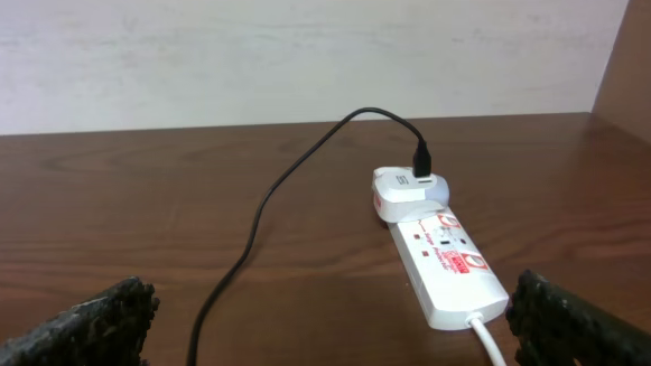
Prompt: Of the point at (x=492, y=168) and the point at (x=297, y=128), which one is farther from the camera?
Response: The point at (x=297, y=128)

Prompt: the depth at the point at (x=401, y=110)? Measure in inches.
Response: 24.8 inches

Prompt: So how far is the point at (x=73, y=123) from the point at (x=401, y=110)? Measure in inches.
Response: 21.4 inches

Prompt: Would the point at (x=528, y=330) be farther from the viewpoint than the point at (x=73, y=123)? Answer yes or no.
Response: No

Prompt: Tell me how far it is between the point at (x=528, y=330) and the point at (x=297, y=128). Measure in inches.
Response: 21.3 inches

